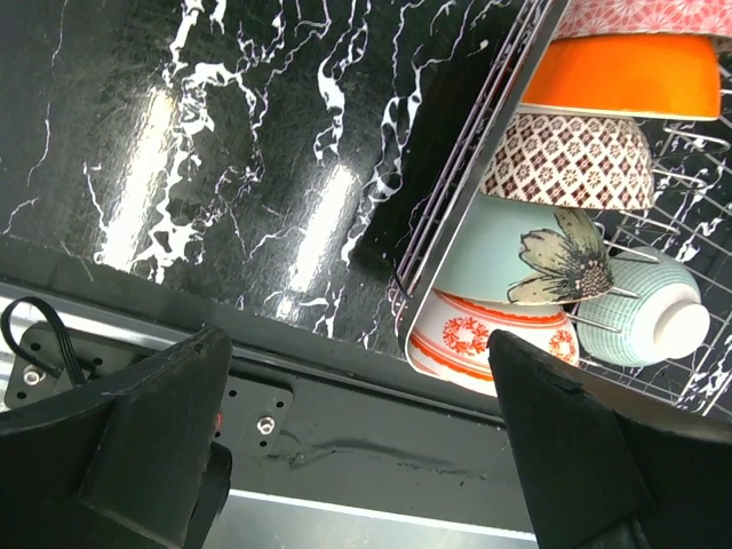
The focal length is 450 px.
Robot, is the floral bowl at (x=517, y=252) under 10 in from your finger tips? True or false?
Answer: true
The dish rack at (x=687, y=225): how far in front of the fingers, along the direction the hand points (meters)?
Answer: That'd be 0.242 m.
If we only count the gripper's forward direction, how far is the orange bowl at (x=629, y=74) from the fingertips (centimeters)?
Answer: Looks like 14.4 cm.
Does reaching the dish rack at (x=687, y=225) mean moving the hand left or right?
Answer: Right, judging by the image.
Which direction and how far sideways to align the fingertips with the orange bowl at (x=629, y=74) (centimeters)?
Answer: Around 13.5 cm right.
